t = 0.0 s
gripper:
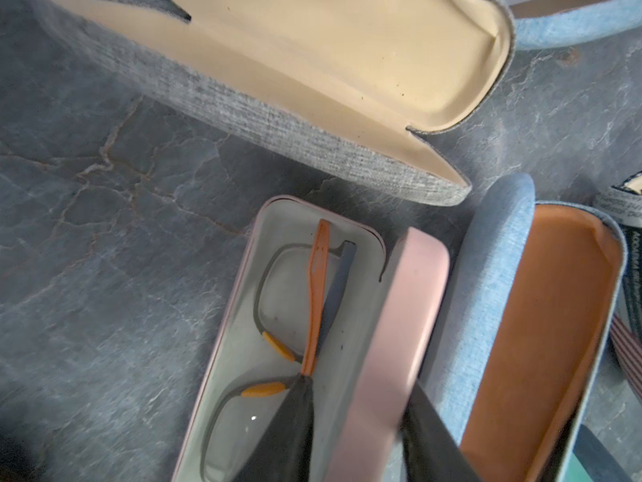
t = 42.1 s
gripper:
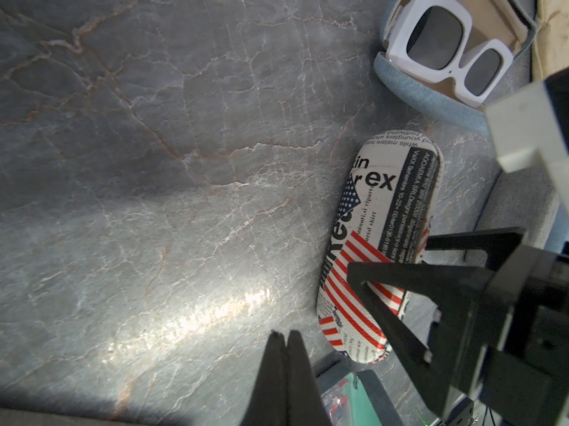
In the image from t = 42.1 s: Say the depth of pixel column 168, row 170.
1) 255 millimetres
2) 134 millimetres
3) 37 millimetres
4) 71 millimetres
2
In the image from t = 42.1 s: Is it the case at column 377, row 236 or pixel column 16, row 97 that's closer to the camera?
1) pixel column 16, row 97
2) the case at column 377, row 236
1
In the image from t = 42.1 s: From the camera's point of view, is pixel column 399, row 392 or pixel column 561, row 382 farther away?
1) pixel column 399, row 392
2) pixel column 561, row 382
1
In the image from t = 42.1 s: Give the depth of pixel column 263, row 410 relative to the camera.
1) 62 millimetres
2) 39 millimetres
1
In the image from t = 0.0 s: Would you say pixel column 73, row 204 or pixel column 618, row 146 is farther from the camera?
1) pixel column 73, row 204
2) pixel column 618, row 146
2
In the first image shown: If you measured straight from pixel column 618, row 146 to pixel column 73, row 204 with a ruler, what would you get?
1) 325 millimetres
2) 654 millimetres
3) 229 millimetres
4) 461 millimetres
1
